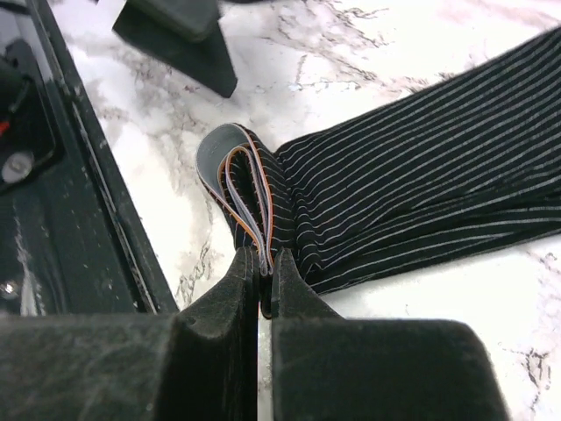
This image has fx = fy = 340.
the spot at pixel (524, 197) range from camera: 14.8 cm
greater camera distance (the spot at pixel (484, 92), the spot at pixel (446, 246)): the spot at pixel (484, 92)
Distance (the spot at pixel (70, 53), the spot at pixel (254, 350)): 35.8 cm
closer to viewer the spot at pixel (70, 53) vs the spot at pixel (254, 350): the spot at pixel (254, 350)
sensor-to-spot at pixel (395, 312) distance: 15.5 cm
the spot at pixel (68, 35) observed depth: 34.8 cm
